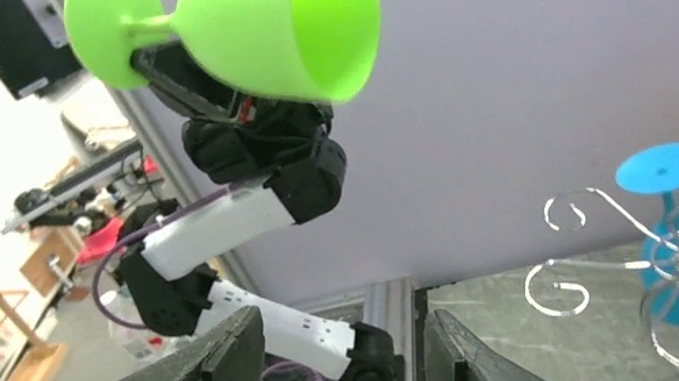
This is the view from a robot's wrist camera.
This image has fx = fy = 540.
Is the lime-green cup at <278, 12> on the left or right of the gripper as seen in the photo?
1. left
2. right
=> 1
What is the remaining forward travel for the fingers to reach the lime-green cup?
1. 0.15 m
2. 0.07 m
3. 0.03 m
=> 1
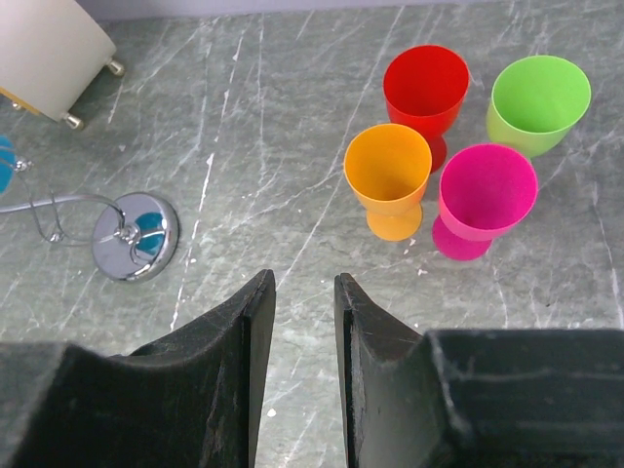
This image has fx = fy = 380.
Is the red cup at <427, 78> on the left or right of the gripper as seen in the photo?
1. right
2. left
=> 1
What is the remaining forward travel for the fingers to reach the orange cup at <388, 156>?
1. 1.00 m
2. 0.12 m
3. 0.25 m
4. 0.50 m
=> 3
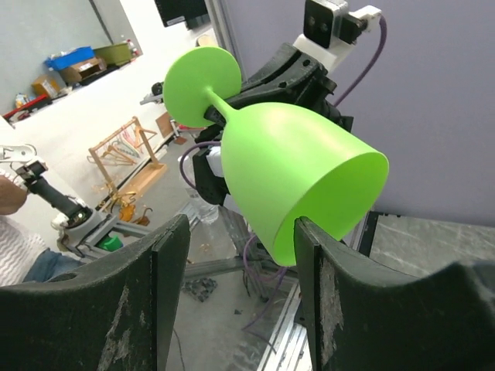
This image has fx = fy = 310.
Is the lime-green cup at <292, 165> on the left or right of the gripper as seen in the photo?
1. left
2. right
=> 2
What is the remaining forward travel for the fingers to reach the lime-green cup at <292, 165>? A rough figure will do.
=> 0.02 m.
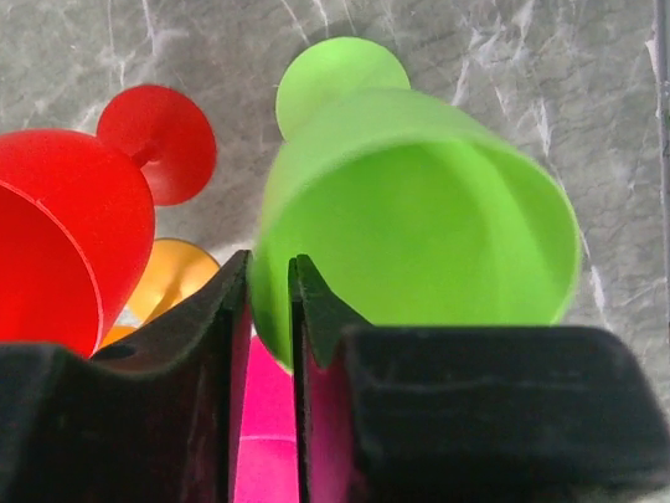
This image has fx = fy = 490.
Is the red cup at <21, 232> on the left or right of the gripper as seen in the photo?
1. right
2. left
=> 2
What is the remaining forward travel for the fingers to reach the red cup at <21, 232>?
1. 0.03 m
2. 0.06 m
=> 1
